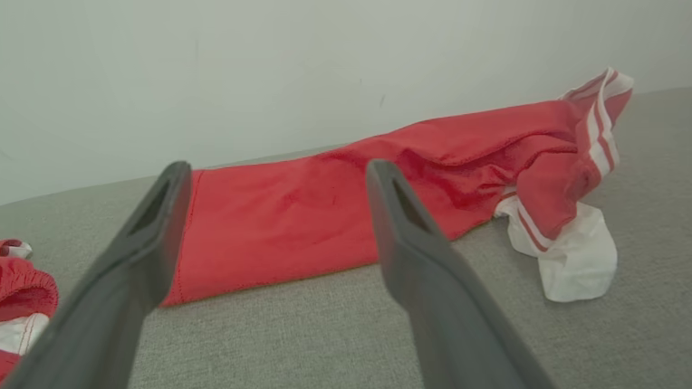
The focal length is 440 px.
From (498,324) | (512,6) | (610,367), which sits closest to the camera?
(498,324)

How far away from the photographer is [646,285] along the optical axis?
0.309 meters

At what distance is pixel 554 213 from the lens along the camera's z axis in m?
0.289

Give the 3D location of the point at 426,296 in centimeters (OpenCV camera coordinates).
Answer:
(1.3, 1.7, 8.0)

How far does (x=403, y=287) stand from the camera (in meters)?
0.089

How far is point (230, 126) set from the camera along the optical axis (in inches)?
26.59

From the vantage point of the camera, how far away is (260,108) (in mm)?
674

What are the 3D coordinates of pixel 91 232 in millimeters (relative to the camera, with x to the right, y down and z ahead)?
(-239, 38, 387)

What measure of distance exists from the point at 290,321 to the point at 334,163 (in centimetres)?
14.6

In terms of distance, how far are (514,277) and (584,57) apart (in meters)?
0.605

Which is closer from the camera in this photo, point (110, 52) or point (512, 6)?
point (110, 52)

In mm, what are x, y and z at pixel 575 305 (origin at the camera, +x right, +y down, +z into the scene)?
(139, 67, 297)

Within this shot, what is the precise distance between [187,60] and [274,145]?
0.190 metres

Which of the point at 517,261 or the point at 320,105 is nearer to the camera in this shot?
the point at 517,261

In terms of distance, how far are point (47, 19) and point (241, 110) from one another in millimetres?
305

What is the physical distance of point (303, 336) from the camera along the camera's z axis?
278 millimetres

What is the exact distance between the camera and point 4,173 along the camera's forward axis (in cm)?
61.7

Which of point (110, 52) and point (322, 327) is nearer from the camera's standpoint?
point (322, 327)

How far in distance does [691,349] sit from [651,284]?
0.153ft

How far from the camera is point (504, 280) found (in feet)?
1.027

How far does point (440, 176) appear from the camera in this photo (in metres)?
0.374

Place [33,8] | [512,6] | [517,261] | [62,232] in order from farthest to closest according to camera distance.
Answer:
1. [512,6]
2. [33,8]
3. [62,232]
4. [517,261]

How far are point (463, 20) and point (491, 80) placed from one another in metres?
0.114
